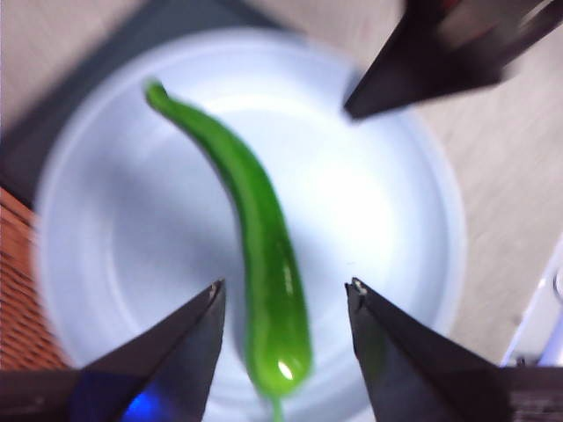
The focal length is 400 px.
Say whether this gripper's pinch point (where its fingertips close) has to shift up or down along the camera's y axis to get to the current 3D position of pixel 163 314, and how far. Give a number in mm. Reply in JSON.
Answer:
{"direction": "down", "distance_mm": 40}

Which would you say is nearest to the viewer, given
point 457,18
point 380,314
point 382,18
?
point 380,314

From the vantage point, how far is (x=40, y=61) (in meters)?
0.355

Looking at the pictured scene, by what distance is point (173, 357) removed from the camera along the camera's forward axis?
0.283 feet

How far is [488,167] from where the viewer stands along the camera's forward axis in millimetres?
361

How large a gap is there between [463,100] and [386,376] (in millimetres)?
347

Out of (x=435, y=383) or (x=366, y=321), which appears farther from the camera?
(x=366, y=321)

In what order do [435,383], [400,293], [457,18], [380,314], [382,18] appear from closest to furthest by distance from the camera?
[435,383], [380,314], [457,18], [400,293], [382,18]

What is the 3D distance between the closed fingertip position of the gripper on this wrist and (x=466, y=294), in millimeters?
243

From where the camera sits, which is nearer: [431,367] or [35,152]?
[431,367]

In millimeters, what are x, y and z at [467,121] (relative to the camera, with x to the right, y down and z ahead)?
(166, -83, 372)

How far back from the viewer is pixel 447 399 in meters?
0.069

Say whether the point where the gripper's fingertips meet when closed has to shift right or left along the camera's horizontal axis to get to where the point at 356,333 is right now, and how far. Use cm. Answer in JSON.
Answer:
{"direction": "right", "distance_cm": 2.1}

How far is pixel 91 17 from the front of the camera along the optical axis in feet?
1.214

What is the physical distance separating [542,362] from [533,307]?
0.144 ft

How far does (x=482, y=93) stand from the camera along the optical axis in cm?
38.3

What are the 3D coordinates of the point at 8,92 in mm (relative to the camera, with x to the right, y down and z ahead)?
(-241, -103, 344)

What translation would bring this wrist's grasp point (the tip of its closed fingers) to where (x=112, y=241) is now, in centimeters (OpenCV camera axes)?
(-11.6, -0.7, 13.1)

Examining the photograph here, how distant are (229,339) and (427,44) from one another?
0.215m

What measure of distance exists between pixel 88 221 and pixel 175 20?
212mm

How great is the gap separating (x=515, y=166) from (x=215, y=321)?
344mm

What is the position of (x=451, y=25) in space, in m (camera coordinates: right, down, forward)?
(0.072, -0.083, 0.178)

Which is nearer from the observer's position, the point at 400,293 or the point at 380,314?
the point at 380,314

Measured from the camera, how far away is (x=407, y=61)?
0.194m

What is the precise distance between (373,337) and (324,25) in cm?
35.6

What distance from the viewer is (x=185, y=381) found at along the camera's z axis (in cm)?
9.4

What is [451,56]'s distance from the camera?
0.603 ft
